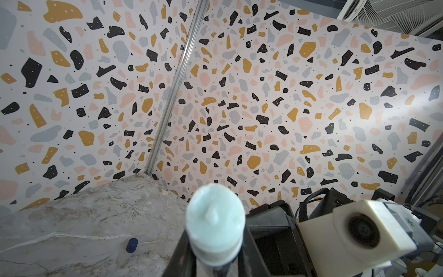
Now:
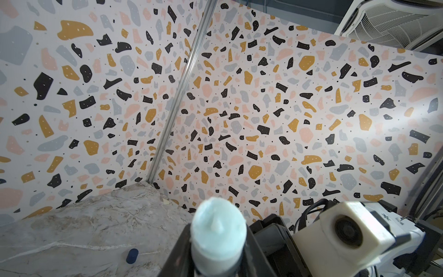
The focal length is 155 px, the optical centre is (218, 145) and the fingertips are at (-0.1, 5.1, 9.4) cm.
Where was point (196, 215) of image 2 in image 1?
[191, 201]
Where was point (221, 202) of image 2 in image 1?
[220, 189]
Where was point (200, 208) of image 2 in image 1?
[196, 195]
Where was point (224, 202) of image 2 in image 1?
[222, 189]
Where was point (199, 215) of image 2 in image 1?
[194, 202]
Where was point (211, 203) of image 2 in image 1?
[209, 189]
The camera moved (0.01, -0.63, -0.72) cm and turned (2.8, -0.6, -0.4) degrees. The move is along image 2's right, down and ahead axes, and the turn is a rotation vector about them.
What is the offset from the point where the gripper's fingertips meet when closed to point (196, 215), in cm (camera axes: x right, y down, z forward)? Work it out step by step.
Match in image 1: (191, 201)
Lens distortion: small
With the camera's turn undone = (191, 201) rotated by (-2.8, 0.6, 0.4) degrees = (192, 209)
Parallax in y = 209 - 215 = -6 px, too small to triangulate
Depth ~ 7.6 cm
Right of the camera ~ -1.1 cm
Down from the camera ~ 3.1 cm
From the fingertips = (right, down, depth) - fingertips = (-1.1, 3.1, 7.6) - (-0.1, 5.1, 9.4) = (-1.0, -2.0, -1.8) cm
Between the fingers? no
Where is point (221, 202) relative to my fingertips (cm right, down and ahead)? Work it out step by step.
Match in image 1: (220, 189)
Lens distortion: small, but non-square pixels can throw off triangulation
Depth ~ 8.0 cm
Right of the camera ~ 0.2 cm
Down from the camera ~ 2.7 cm
From the fingertips = (right, down, depth) - fingertips = (0.2, 2.7, 8.0) - (-0.1, 5.1, 9.4) = (0.3, -2.4, -1.4) cm
Between the fingers? no
